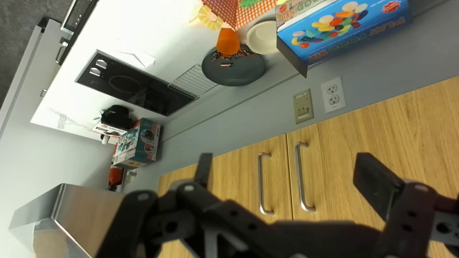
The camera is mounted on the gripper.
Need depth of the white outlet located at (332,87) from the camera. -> 85.6 centimeters.
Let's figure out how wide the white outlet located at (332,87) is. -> 6.5 centimeters.
